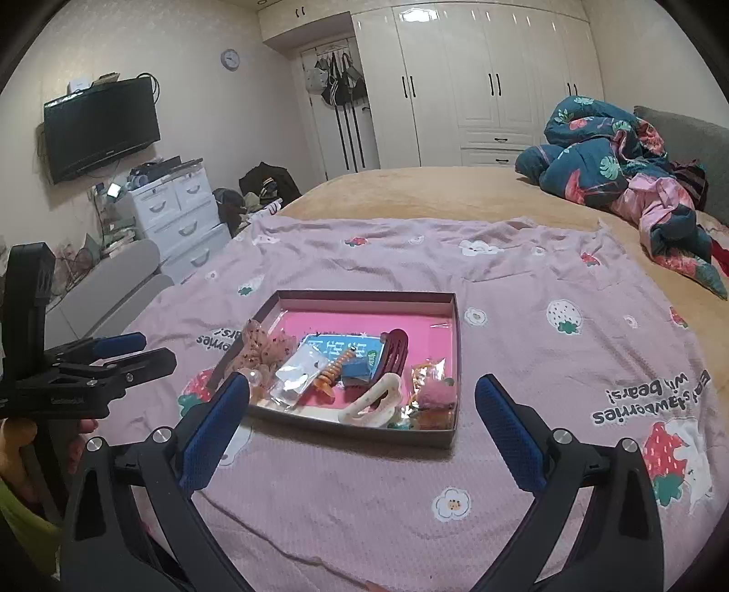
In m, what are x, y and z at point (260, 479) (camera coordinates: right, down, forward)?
(-0.107, 0.189, 0.235)

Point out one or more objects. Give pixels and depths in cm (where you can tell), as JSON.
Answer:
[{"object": "white drawer chest", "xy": [178, 209], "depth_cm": 124.7}, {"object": "box", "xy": [364, 296], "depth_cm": 44.4}, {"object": "wall-mounted TV", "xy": [100, 126]}]

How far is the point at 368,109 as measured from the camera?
8.782 ft

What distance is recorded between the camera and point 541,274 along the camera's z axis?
43.9cm

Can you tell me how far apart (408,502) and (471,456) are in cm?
7.8

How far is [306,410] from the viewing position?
311 millimetres

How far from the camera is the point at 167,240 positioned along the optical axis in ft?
3.939

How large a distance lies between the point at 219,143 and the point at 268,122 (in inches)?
30.75

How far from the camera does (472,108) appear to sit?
195.2 centimetres

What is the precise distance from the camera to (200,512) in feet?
0.643

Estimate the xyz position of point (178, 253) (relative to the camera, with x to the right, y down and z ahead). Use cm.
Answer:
(-100.0, -24.7, 127.8)

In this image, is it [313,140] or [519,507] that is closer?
[519,507]

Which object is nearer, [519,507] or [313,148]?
[519,507]

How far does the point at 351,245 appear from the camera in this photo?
0.642 metres

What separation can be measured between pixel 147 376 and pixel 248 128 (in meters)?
2.703

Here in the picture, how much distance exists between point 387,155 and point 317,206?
1.780m

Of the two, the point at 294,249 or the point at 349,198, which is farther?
the point at 349,198

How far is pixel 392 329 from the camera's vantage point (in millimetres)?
411
